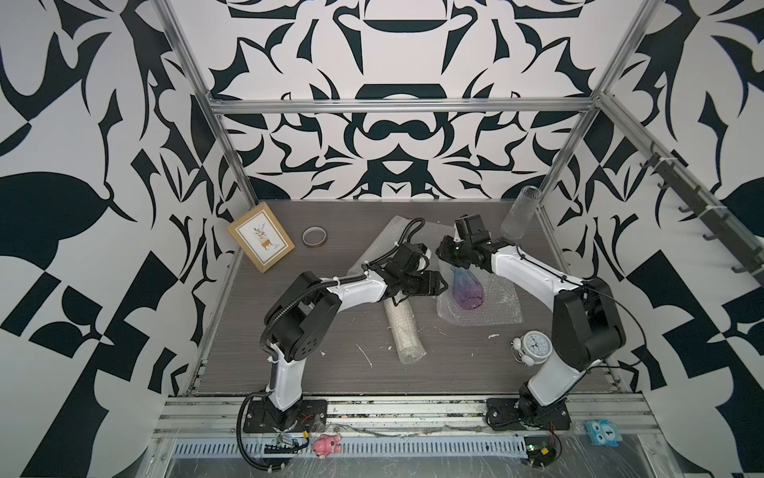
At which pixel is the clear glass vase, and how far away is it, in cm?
(515, 222), 109.0 cm
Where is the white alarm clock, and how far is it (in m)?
(534, 347), 0.826 m
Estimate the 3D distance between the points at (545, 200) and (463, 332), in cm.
69.5
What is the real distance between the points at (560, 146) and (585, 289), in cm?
75.4
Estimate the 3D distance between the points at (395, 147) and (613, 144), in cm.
66.5
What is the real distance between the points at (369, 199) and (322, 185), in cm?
19.9
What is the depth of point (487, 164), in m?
1.144
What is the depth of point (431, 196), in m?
1.270
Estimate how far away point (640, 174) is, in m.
0.794
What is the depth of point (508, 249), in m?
0.647
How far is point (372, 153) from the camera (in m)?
1.100
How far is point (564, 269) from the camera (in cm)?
108.8
